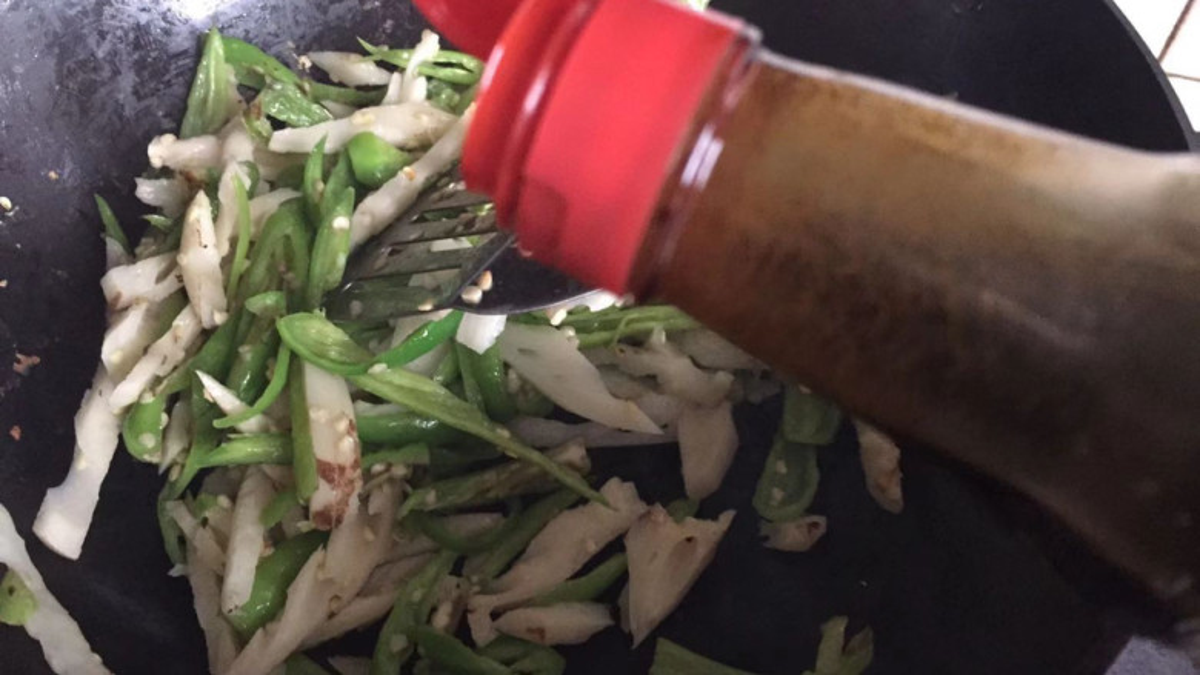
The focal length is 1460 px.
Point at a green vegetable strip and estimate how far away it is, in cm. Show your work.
Pixel: (414, 394)
Edge pixels: (279, 320), (602, 498)
Size in the image = sqrt((602 - 279)^2 + (498 - 320)^2) = 369 px
Actual size ≈ 8.2 cm
Depth = focal length * actual size / size in the image = 1460 * 8.2 / 369 = 32.4 cm
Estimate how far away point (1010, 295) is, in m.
0.205
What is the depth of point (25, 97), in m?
0.320
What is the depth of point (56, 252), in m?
0.326
